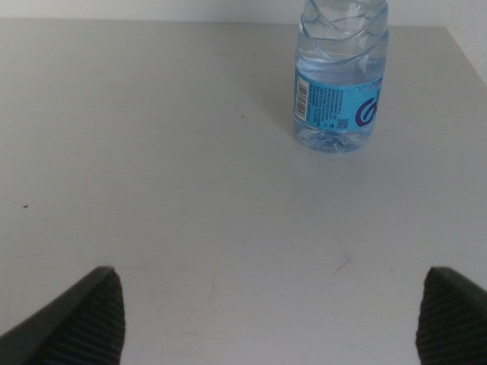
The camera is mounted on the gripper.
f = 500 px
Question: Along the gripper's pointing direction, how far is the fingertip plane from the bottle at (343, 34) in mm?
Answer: Around 242 millimetres forward.

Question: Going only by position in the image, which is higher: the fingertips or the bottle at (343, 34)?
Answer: The bottle at (343, 34) is higher in the image.

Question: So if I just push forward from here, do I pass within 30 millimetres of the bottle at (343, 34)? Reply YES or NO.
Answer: NO

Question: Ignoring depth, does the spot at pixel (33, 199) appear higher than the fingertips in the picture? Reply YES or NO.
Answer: YES.

